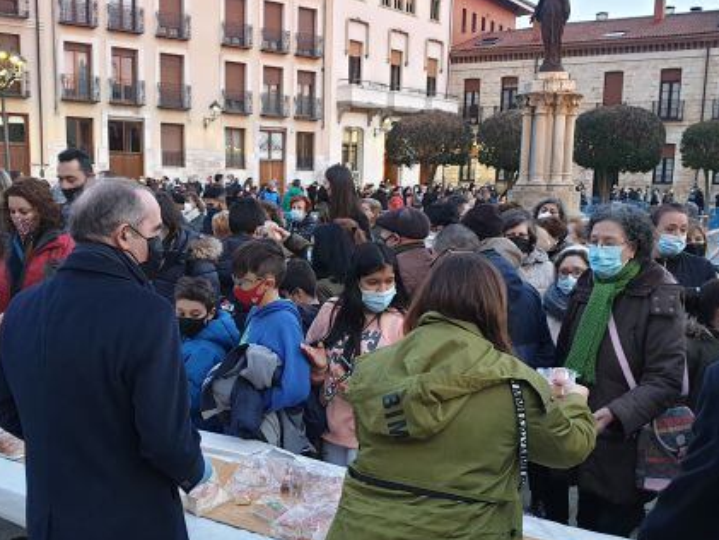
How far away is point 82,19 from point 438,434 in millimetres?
28556

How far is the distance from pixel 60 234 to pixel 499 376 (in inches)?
120

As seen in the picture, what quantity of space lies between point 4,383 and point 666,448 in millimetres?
2405

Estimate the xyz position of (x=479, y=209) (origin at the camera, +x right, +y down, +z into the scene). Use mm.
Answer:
(770, -389, 5223)

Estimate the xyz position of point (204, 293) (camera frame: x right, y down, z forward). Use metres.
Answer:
(-0.74, 0.11, 3.73)

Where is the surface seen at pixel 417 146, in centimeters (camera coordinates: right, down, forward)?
(239, -514, 3360)

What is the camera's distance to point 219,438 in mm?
3531

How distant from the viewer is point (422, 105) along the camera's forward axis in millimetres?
38399

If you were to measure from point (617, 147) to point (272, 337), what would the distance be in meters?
29.3

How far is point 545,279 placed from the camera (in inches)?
211

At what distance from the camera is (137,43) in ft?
94.3

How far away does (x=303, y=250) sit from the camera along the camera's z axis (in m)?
6.42

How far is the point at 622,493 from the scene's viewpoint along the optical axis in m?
3.14

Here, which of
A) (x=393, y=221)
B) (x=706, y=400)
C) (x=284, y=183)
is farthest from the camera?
(x=284, y=183)

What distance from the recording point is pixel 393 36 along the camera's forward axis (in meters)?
38.0

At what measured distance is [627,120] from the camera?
3022cm

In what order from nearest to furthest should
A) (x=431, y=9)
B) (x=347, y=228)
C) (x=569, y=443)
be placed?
(x=569, y=443)
(x=347, y=228)
(x=431, y=9)

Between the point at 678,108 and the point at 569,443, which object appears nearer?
the point at 569,443

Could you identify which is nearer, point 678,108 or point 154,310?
point 154,310

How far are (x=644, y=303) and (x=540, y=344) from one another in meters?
0.94

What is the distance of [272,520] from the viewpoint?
2.64 meters

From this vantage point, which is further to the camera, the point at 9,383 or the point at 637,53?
the point at 637,53

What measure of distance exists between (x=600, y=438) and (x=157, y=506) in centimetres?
175
